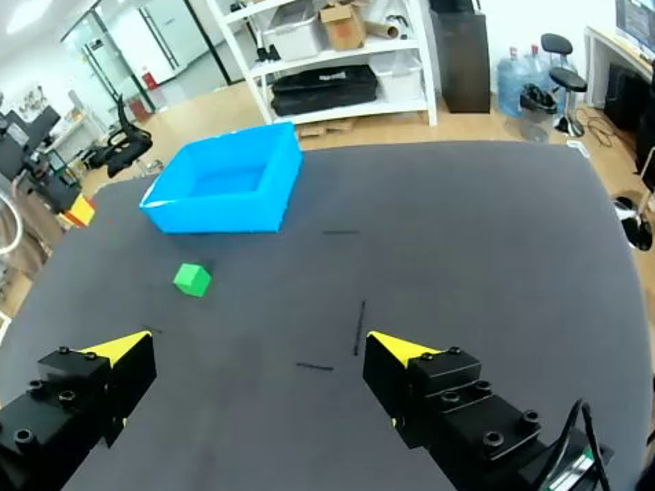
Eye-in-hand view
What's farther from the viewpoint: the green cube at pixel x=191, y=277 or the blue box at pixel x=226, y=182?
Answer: the blue box
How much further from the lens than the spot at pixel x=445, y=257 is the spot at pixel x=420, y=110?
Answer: 58.4 inches
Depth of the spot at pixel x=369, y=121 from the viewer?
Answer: 72.1 inches
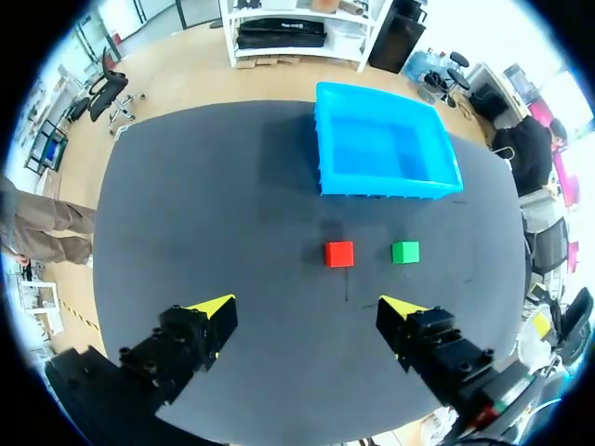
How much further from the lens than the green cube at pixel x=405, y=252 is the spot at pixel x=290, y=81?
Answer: 36.4 inches
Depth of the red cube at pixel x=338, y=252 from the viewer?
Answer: 9.2 inches
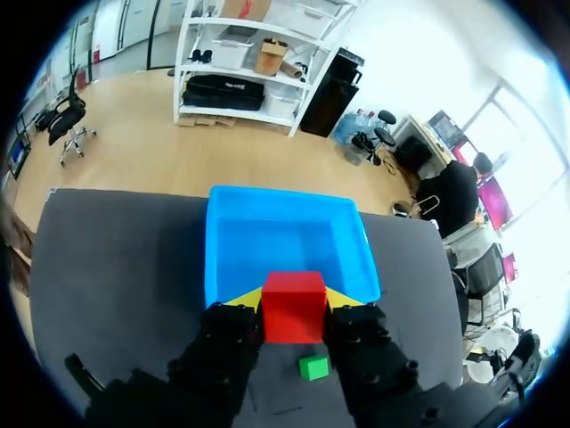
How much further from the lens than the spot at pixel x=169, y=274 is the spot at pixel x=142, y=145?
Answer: 32.6 inches
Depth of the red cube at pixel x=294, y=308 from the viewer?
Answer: 3.5 inches
